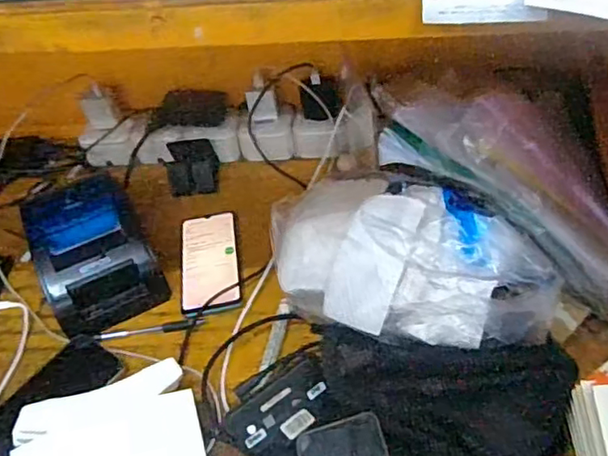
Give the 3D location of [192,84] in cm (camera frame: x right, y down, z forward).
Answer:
(-17.1, -21.9, 93.5)

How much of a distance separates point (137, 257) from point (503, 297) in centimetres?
41.4

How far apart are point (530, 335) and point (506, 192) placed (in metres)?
0.148

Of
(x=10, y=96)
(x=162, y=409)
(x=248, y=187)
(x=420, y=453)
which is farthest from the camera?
(x=10, y=96)

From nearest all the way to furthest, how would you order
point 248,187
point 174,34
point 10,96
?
point 174,34
point 248,187
point 10,96

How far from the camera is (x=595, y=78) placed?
665 mm

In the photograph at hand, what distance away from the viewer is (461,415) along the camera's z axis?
0.562m

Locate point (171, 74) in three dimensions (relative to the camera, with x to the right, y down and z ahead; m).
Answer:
(-0.200, -0.232, 0.927)

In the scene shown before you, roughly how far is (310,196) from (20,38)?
326mm

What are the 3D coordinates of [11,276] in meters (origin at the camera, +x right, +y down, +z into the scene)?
(-0.378, 0.063, 0.802)

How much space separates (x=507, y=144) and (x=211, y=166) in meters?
0.431

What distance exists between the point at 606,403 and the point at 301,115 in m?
0.580

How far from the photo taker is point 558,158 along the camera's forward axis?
2.259 feet

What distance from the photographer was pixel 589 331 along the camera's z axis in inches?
24.93

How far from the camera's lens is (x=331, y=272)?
585mm

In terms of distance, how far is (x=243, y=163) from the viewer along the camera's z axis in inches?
35.44

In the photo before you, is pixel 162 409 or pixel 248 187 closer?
pixel 162 409

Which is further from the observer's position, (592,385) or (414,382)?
(414,382)

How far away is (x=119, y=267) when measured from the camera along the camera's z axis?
2.324ft

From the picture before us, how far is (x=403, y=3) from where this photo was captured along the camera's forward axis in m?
0.400

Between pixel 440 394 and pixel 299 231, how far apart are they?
0.689 ft

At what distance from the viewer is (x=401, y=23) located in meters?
0.406

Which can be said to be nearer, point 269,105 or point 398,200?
point 398,200
